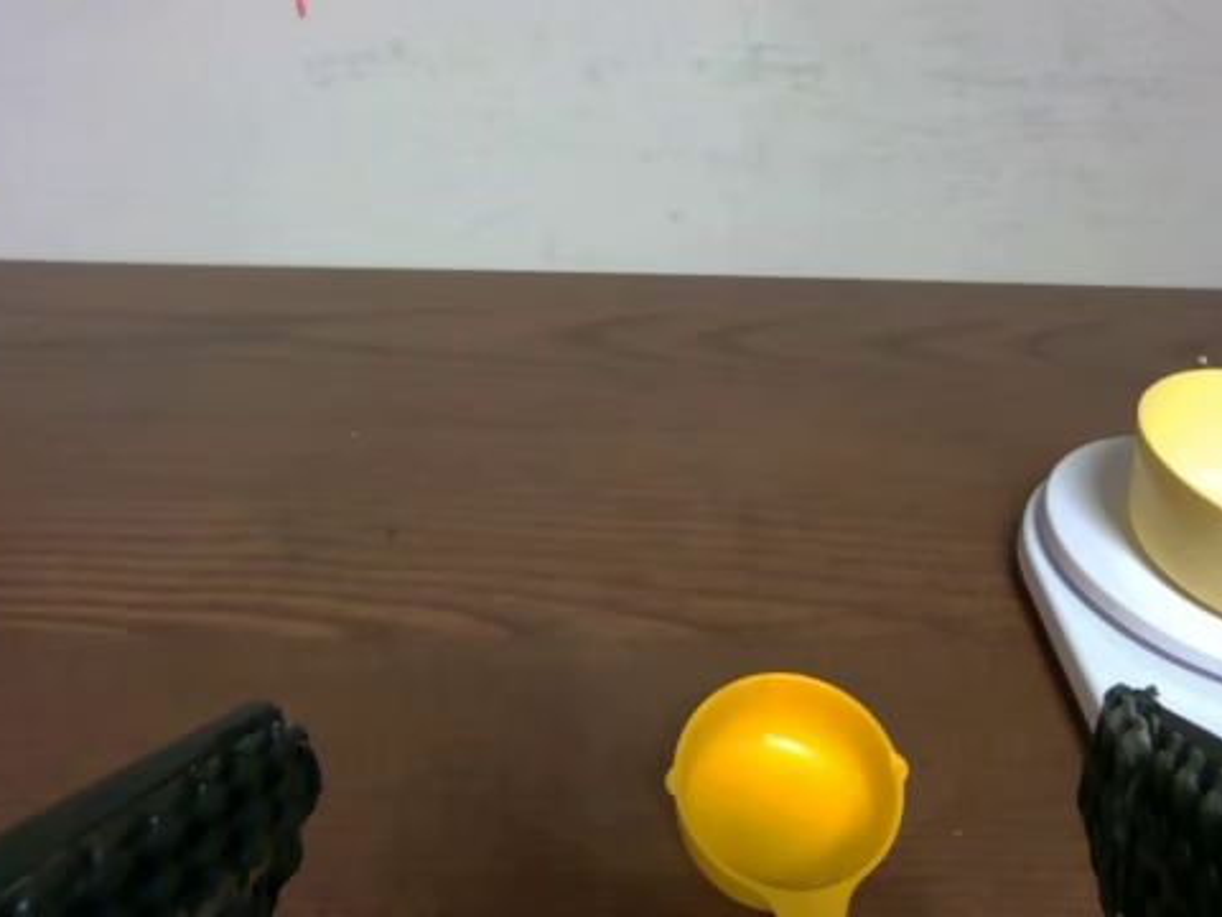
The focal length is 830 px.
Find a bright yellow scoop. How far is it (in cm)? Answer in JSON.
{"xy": [785, 780], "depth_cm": 25.5}
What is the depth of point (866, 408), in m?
0.455
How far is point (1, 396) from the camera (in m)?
0.429
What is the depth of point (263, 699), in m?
0.280
